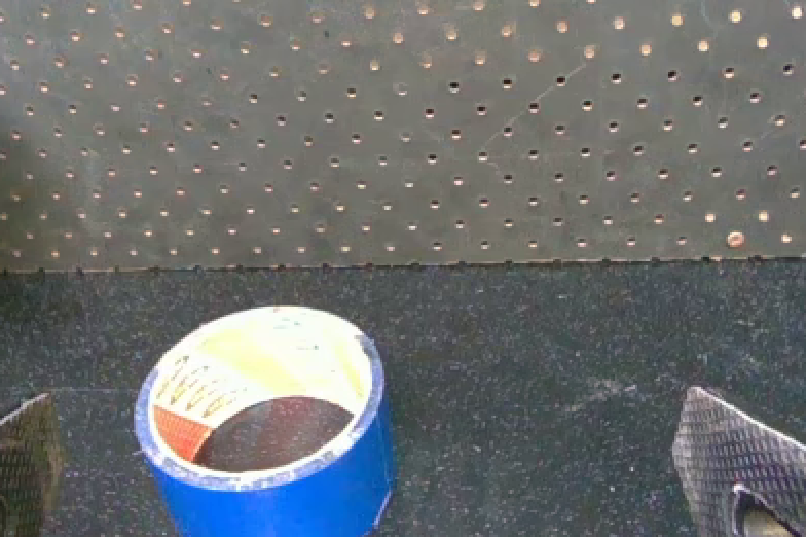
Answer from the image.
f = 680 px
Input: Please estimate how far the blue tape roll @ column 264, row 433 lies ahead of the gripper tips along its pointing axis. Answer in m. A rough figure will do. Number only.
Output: 0.13
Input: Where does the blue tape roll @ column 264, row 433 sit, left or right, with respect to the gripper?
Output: left
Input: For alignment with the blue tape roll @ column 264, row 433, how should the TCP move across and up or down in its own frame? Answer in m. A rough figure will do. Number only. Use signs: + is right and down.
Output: [-0.05, 0.15]
